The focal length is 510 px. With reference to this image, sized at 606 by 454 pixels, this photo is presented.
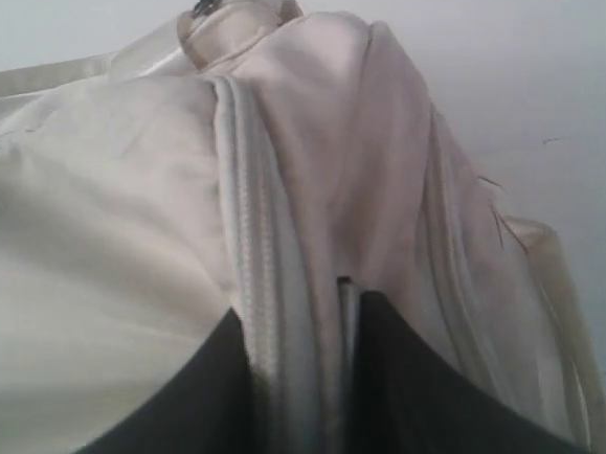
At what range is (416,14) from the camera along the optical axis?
378mm

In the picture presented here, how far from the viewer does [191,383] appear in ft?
0.27

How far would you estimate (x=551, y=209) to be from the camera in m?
0.30

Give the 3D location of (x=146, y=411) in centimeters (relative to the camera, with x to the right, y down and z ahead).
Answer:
(-2.2, 2.6, 7.6)

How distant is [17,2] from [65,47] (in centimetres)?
9.7

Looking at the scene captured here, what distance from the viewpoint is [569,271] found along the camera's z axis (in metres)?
0.28

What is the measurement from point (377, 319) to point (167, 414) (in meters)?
0.04

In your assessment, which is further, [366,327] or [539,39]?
[539,39]

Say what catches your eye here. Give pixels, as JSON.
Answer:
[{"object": "zip", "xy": [246, 209]}]

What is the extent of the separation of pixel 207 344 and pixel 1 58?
1.562ft

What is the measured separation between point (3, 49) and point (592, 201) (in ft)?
1.61

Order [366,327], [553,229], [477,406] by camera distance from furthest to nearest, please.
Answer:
[553,229]
[366,327]
[477,406]

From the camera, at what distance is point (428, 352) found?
0.09 metres

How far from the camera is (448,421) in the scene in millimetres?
70

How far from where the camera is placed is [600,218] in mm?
292

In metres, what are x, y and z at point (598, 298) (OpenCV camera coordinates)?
(0.156, 0.038, 0.277)

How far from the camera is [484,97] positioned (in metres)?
0.34

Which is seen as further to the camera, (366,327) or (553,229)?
(553,229)
